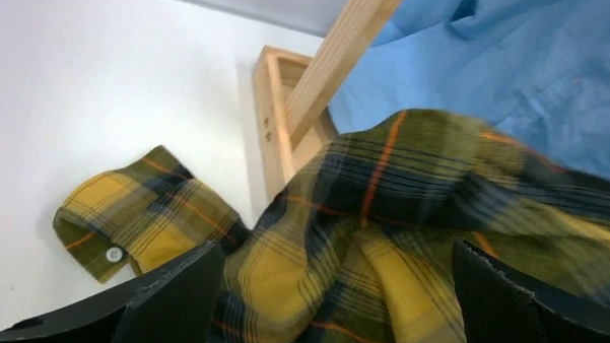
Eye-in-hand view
Work out how far left or right the cuff is from the claw. [inches]
left by 6.5in
In the direction the gripper is pointing, how far off is the cuff in inches?
4.5in
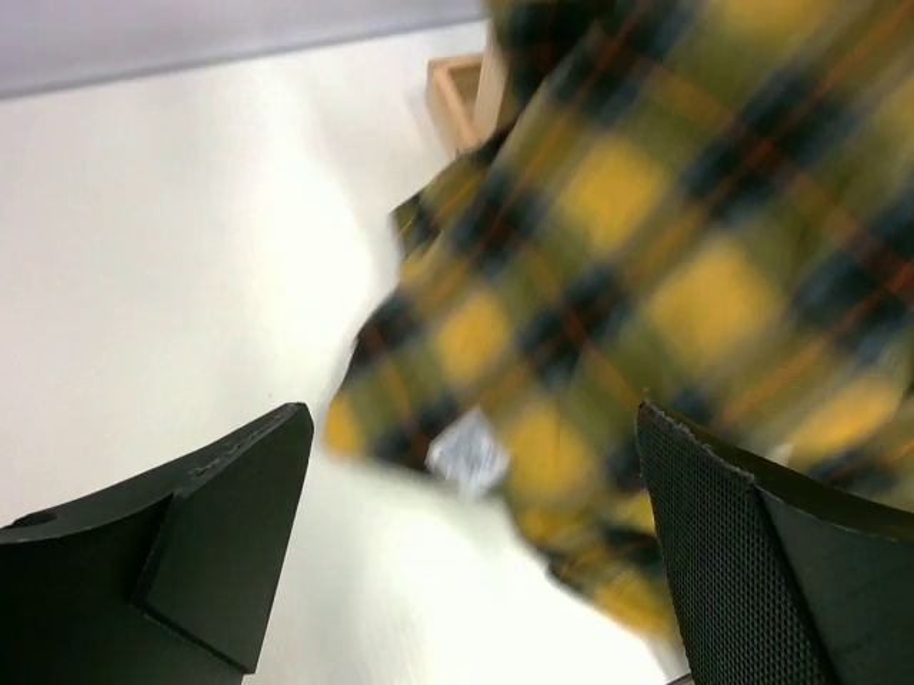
Work out how far left or right the blurred shirt near (671, 243) is from the claw. [inches]
right by 4.1in
In the direction the gripper is pointing, how far off is the blurred shirt near (671, 243) in inches?
5.7in
